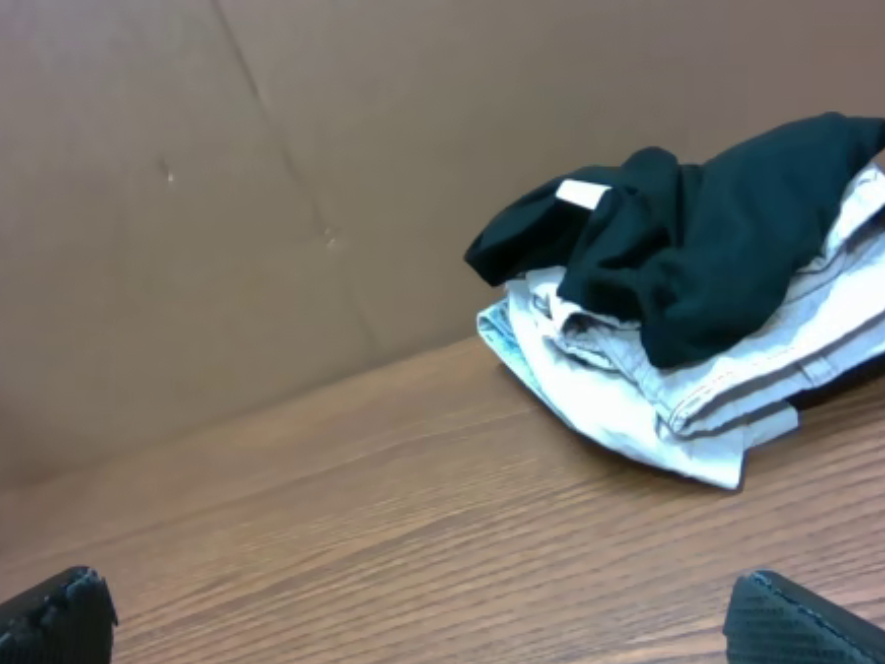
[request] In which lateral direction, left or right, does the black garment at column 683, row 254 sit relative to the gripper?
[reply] The black garment at column 683, row 254? right.
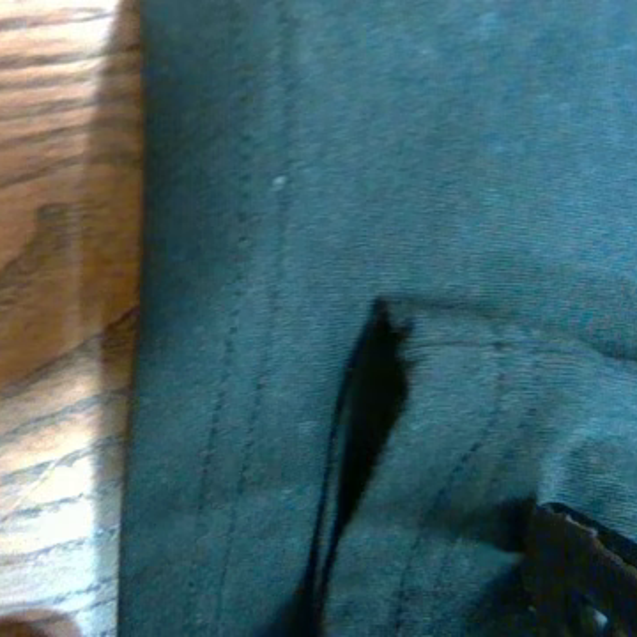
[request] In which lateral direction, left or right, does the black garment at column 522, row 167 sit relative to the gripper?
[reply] The black garment at column 522, row 167? right.
